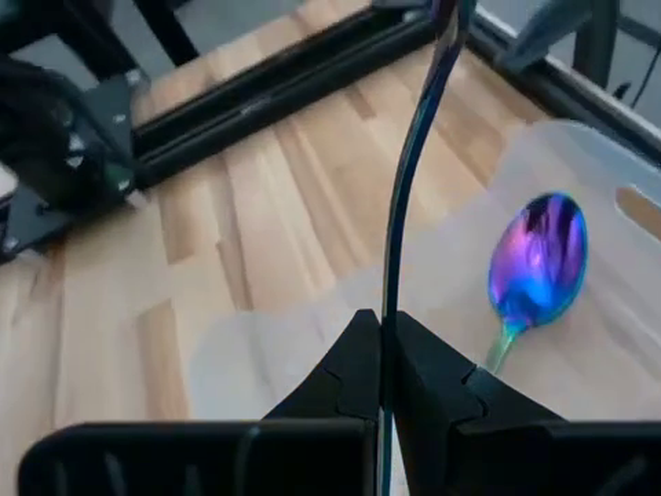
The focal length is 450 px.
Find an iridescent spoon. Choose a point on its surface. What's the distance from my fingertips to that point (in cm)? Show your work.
Where the fingertips would meet: pixel (390, 327), depth ≈ 10.9 cm
Iridescent spoon: pixel (540, 252), depth ≈ 19.8 cm
Forward = object depth - fingertip depth = 19.8 - 10.9 = 8.9 cm
Right of the fingertips ≈ 7.5 cm
Down from the fingertips ≈ -1.8 cm
Total distance = sqrt(forward^2 + right^2 + down^2) = sqrt(8.9^2 + 7.5^2 + (-1.8)^2) = 11.8 cm
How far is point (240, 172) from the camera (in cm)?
36.9
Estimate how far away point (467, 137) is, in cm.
31.5
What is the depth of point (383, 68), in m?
0.39
